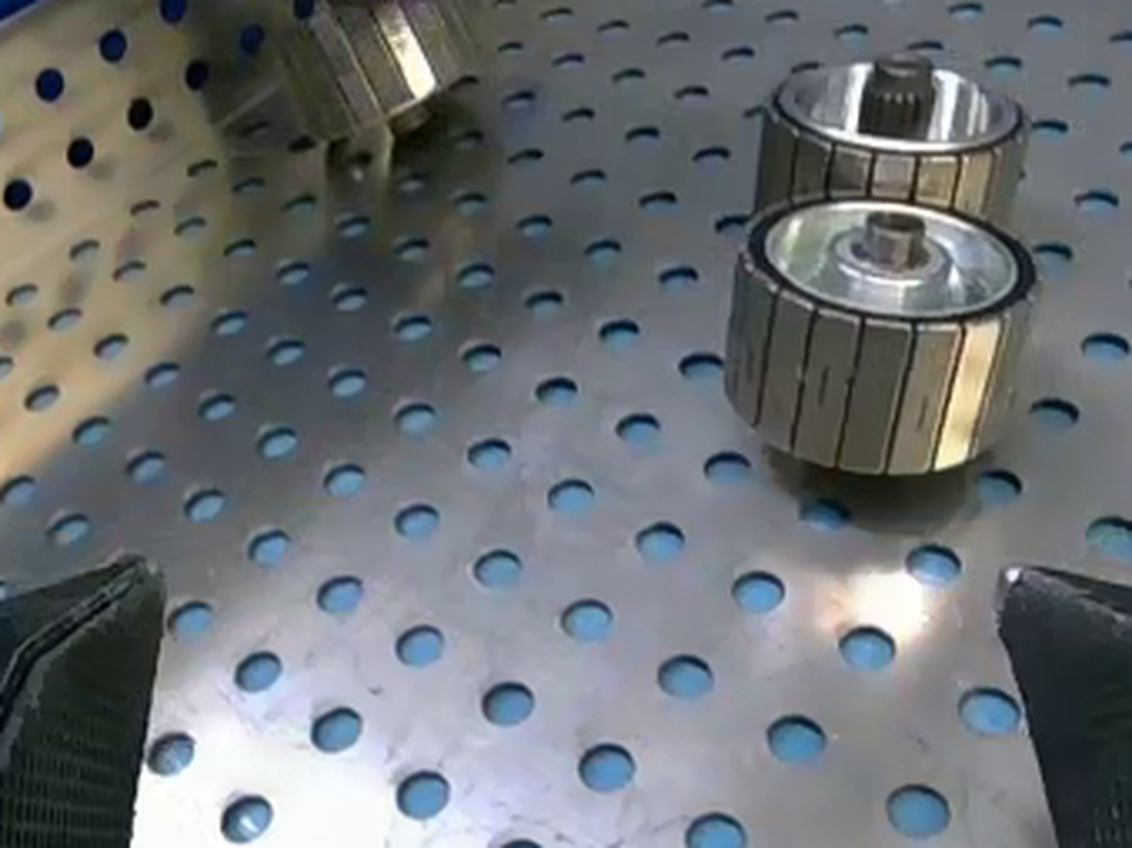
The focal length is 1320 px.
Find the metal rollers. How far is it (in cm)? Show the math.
Position in the image: (879, 328)
Endpoints: (728, 321), (1017, 355)
Apparent size = √((1017 - 728)² + (355 - 321)²) = 291 px
True size ≈ 3.4 cm
Depth = focal length × true size / apparent size = 1320 × 3.4 / 291 = 15.4 cm
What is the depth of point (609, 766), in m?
0.15
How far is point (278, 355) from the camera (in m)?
0.21
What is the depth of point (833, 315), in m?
0.15
